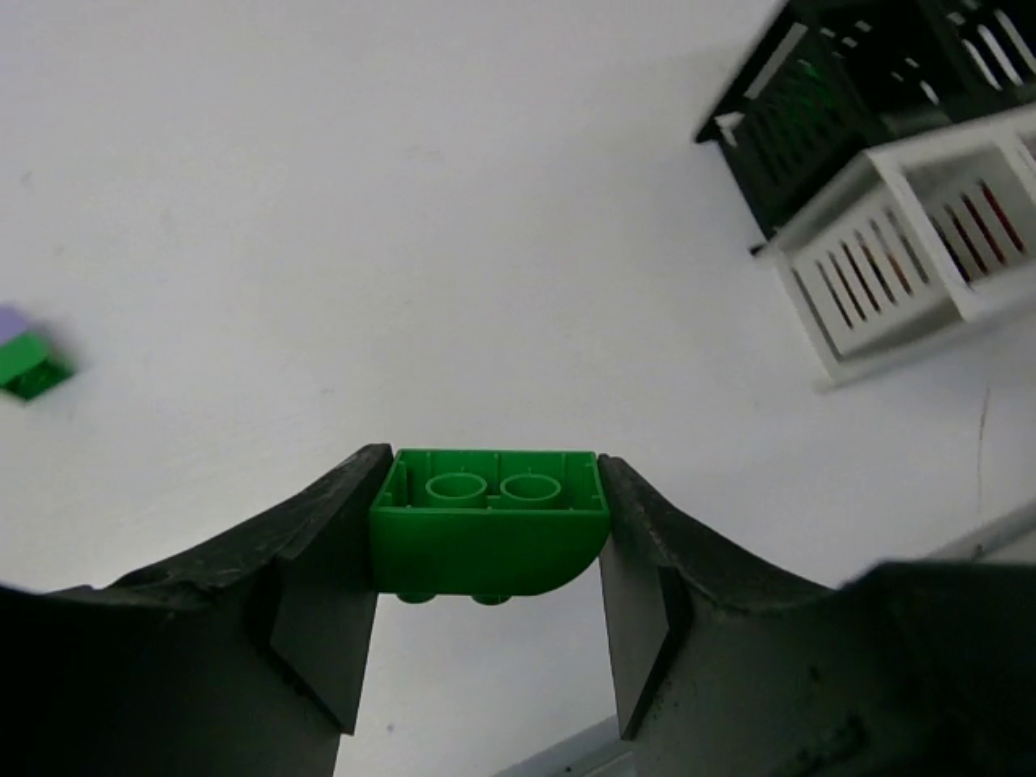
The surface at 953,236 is 77 mm above the table.
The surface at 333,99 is 0 mm above the table.
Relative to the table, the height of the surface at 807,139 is 86 mm.
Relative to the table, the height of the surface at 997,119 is 131 mm.
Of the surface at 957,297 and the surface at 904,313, the surface at 957,297 is higher.
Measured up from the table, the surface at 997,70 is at 91 mm.
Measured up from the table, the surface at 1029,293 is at 130 mm.
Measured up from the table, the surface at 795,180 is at 62 mm.
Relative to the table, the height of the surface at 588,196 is 0 mm.
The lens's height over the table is 388 mm.
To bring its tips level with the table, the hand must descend 241 mm.
